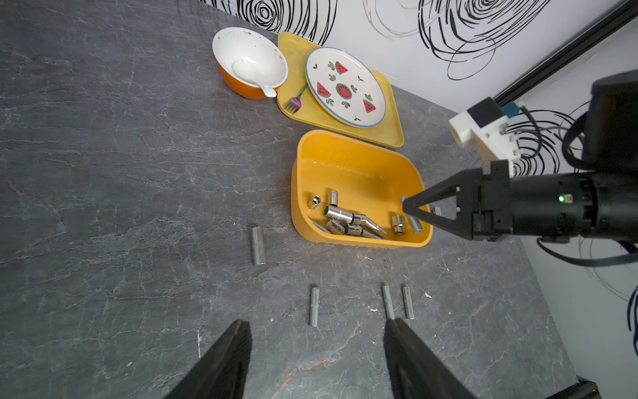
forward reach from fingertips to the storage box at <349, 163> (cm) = 33.4
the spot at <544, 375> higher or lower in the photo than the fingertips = lower
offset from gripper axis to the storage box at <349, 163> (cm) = right by 6.0 / down by 3.7
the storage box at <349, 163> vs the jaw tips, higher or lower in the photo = higher
